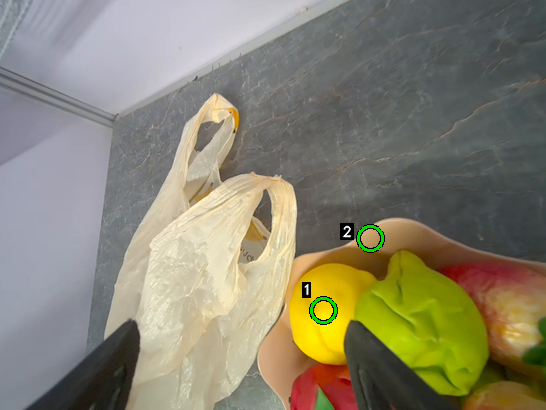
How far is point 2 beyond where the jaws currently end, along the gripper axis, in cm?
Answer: About 10.3 centimeters along the axis.
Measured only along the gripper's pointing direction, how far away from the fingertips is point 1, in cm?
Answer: Roughly 6.6 centimeters ahead of the tips.
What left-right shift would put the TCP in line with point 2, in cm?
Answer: From here, 11.3 centimeters right.
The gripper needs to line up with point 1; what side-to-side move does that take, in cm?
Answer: That's 6.6 centimeters right.
